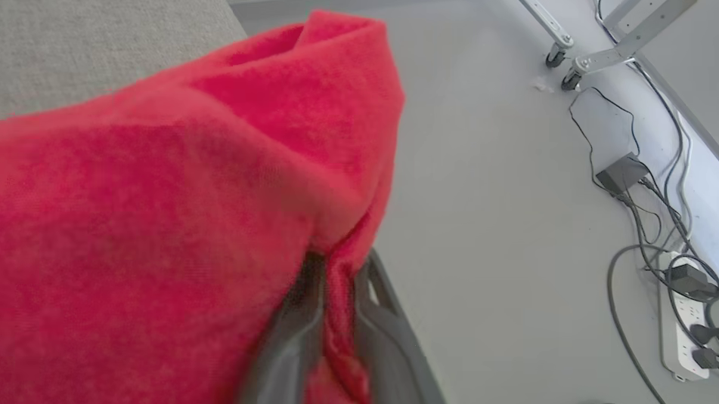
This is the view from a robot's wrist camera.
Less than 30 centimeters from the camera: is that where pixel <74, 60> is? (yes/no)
Yes
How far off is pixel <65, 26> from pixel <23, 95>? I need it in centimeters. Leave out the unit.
4.8
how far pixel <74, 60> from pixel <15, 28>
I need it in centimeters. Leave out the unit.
3.6
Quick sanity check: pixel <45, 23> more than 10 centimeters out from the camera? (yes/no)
Yes
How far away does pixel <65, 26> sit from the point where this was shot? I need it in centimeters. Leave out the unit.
16.9
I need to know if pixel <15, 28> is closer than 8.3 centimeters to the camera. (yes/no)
No
